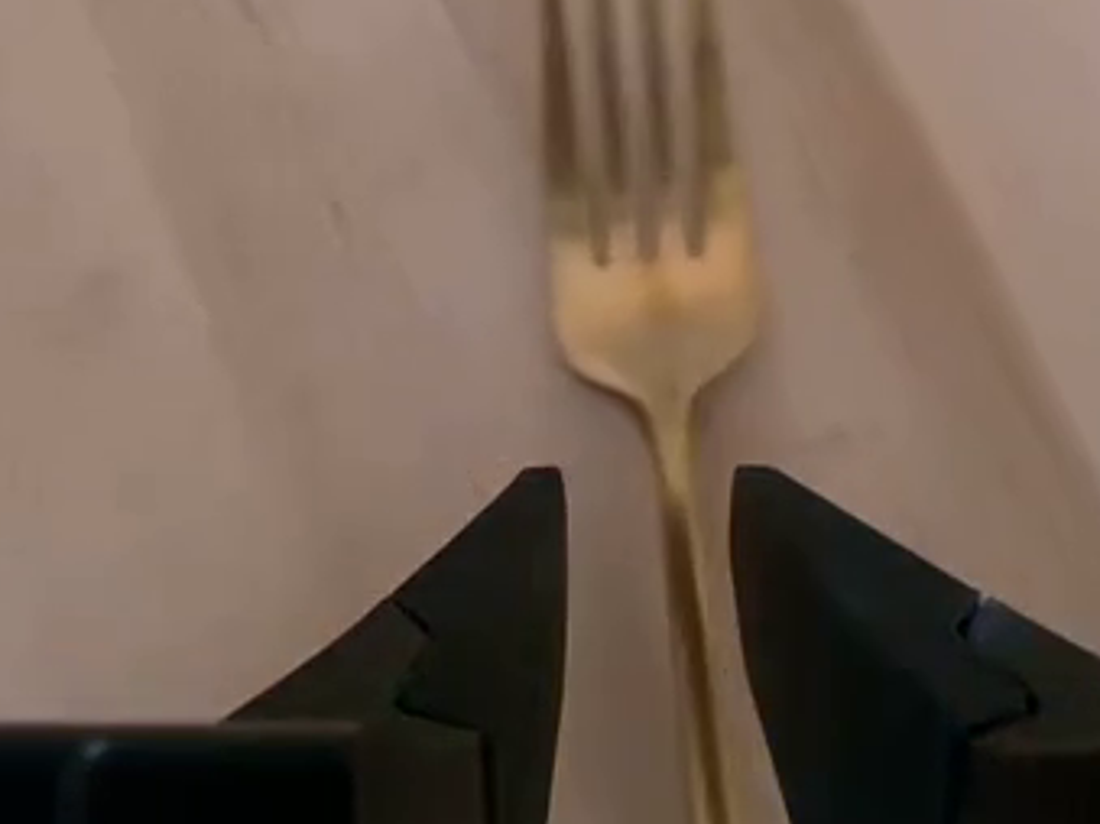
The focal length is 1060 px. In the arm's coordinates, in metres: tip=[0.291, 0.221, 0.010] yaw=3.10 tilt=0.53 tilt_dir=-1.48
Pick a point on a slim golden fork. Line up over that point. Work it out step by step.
Slim golden fork: pixel (647, 251)
Going straight down, the gripper lands at: (663, 500)
Offset right in the picture ≈ -0.002 m
Offset up in the picture ≈ 0.031 m
Picture right, in the arm's axes = (cos(yaw), sin(yaw)) = (cos(3.10), sin(3.10)) = (-0.999, 0.042)
Picture up, in the arm's axes = (-sin(yaw), cos(yaw)) = (-0.042, -0.999)
Move = offset right · picture right + offset up · picture up = -0.002 · (-0.999, 0.042) + 0.031 · (-0.042, -0.999) = (0.001, -0.031) m
Target = tip + move = (0.291, 0.221) + (0.001, -0.031) = (0.292, 0.190) m
Distance to move = √(0.001² + (-0.031)²) = 0.031 m
Lined up before moving (within 0.02 m)? 0.031 ≥ 0.02, so no
